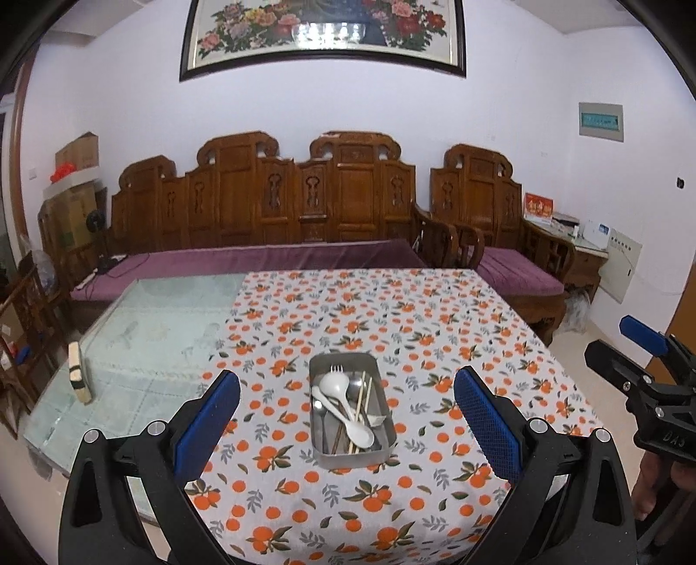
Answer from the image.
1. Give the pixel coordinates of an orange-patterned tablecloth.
(413,330)
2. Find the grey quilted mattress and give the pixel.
No grey quilted mattress in view, so I can't say.
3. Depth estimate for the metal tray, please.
329 mm
